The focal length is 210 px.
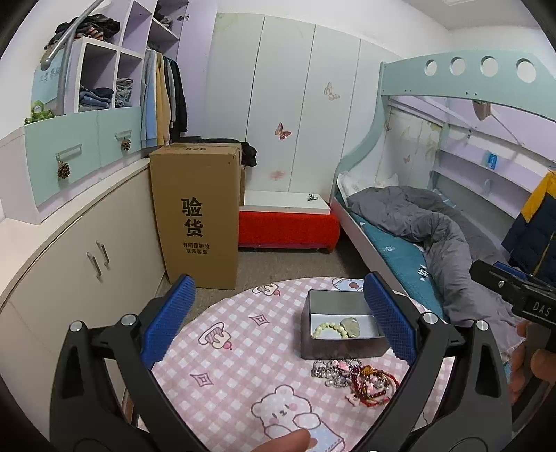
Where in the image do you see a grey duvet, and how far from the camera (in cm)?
[434, 226], 100.6 cm

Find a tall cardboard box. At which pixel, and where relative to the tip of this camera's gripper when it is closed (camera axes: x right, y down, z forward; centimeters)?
[196, 216], offset (-42.1, -2.9, 90.4)

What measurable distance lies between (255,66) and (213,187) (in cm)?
103.8

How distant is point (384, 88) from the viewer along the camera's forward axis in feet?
4.60

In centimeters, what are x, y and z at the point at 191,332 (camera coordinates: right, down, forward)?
(-14.1, 18.8, 28.6)

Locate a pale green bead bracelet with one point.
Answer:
(328, 329)

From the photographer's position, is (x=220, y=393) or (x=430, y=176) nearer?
(x=220, y=393)

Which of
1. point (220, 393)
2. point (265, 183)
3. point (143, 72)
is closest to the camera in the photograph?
point (220, 393)

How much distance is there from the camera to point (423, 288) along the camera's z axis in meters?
0.81

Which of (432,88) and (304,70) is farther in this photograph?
(304,70)

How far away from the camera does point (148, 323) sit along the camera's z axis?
64 millimetres

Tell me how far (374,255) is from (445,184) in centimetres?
144.5

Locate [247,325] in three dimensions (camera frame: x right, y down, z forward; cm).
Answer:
(-5.4, 18.2, 31.8)

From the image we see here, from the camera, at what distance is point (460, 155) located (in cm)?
144.5

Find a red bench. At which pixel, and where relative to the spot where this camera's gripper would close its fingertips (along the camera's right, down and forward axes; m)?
(288, 228), offset (0.065, 0.061, 1.413)

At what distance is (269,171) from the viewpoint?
1720 mm

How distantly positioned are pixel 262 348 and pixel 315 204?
4.618ft

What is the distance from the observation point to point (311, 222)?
154.6 cm

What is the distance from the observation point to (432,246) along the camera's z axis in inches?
39.70

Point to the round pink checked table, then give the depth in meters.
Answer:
[236, 358], 0.259 meters

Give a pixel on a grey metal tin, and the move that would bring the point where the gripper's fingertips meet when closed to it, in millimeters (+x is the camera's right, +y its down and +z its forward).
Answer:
[334, 349], offset (77, 156, 123)

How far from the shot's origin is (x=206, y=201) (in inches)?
39.69

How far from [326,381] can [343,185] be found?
5.188ft
